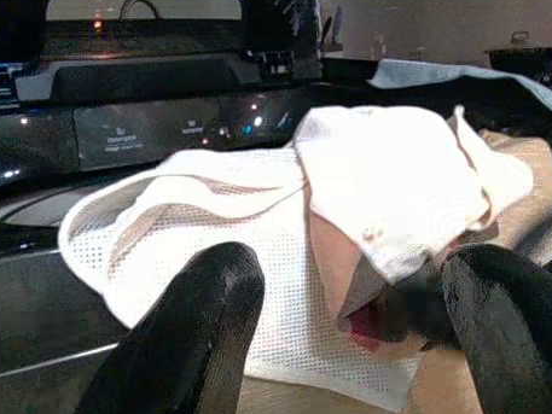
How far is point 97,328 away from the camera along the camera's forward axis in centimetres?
21.9

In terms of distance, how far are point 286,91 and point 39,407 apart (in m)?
0.540

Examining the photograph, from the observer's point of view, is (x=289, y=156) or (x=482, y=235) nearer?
(x=289, y=156)

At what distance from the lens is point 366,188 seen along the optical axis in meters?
0.263

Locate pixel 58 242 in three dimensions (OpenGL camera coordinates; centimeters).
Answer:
(-9.0, -1.5, -21.1)

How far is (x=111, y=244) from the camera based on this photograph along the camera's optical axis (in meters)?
0.214

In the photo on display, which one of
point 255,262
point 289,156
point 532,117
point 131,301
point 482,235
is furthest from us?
point 532,117

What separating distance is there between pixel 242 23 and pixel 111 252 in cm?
49.4

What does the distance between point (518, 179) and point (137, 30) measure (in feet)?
1.498

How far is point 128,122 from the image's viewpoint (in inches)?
24.10

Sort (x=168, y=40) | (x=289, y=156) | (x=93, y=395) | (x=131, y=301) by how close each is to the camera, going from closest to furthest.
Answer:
(x=93, y=395), (x=131, y=301), (x=289, y=156), (x=168, y=40)

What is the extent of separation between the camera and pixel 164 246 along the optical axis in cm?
22.5

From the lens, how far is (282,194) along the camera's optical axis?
0.824ft

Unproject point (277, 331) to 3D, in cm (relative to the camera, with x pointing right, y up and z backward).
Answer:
(0.1, -6.2, -24.6)

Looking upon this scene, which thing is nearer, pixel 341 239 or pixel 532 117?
pixel 341 239

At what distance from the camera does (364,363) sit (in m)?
0.267

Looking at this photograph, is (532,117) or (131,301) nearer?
(131,301)

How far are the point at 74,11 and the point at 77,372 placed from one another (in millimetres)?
450

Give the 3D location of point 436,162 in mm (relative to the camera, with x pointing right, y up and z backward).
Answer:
(97, 27, -292)

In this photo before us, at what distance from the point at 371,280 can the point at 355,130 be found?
0.274 feet

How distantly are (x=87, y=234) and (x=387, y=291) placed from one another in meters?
0.150

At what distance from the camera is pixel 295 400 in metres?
0.272

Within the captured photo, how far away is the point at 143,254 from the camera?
22.1 centimetres
